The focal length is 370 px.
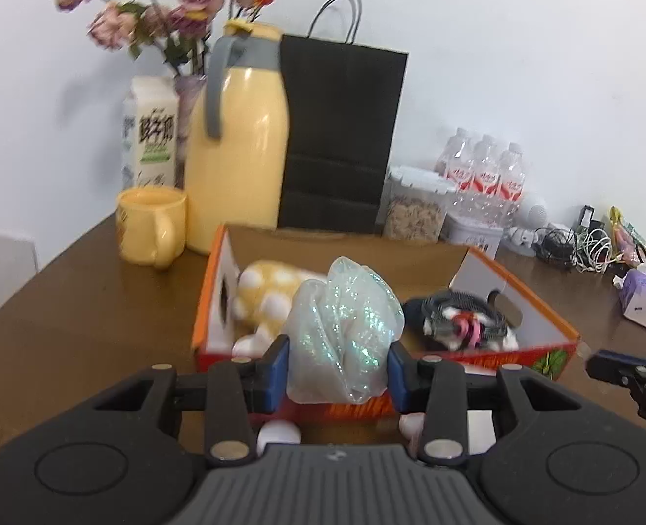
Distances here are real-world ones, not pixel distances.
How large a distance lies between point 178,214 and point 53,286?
0.18m

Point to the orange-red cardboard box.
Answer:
(512, 358)

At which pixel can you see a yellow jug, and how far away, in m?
(238,148), 0.425 m

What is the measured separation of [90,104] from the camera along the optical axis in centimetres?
60.4

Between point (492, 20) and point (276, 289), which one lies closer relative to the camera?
point (276, 289)

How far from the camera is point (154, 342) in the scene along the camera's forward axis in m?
0.30

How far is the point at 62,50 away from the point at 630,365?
1.03 meters

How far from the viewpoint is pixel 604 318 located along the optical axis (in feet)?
1.58

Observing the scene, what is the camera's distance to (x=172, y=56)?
477 mm

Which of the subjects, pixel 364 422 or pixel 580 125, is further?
pixel 580 125

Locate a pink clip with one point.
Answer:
(463, 324)

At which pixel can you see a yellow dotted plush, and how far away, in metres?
(267, 294), 0.289 metres

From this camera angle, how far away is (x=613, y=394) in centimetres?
30.2

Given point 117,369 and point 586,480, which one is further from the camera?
point 117,369

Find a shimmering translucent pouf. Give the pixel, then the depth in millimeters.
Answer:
(346, 333), 134 millimeters

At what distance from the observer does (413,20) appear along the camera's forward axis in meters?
0.57

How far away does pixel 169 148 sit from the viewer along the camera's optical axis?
514mm

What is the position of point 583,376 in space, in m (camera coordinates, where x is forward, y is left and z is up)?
(0.333, -0.303, -0.136)

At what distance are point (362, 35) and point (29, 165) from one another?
0.80 meters

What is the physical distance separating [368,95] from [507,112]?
337 mm

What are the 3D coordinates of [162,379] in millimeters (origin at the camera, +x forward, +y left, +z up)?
(90, 44, -32)

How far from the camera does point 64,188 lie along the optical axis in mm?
673
